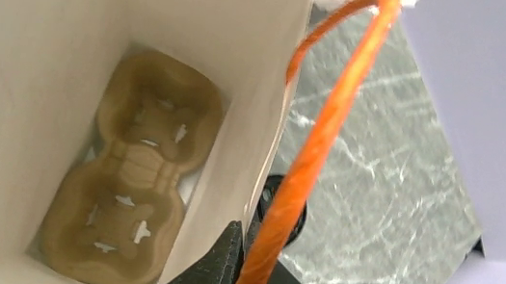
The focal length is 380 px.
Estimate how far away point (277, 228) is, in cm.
7.4
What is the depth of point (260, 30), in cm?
24.4
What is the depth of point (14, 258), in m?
0.257
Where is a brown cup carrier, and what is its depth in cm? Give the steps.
Position in the image: (113, 220)
Edges: (85, 282), (186, 66)
Span in the image = √((186 - 85)² + (282 - 66)²) = 238 px
True span ≈ 19.3 cm
Distance from the camera = focal length × true span / span in the image = 380 × 19.3 / 238 = 30.8 cm
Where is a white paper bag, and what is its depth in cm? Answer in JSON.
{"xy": [57, 18], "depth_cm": 19.6}
